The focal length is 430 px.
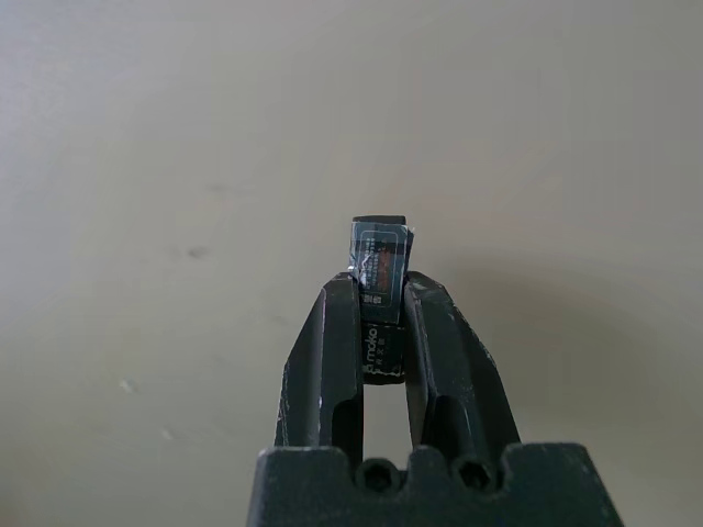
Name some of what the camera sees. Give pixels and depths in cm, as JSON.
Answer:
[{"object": "small black block", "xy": [378, 291], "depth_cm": 10.9}]

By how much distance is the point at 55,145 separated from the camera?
15.1 cm

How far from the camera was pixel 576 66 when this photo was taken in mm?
138

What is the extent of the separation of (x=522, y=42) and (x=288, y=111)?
0.081m

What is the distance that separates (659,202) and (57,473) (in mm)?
205

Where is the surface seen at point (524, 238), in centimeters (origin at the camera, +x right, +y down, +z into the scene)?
(5.5, -0.8, 13.2)

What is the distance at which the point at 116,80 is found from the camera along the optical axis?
152 millimetres

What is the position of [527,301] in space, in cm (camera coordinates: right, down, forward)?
(5.5, 1.1, 12.9)

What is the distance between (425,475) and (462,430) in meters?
0.016

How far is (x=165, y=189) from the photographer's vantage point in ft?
0.478

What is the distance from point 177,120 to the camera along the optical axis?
148 millimetres

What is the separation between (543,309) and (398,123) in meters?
0.074

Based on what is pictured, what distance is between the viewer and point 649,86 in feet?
0.443

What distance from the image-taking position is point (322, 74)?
0.145 meters

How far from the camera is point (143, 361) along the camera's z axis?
0.139 metres
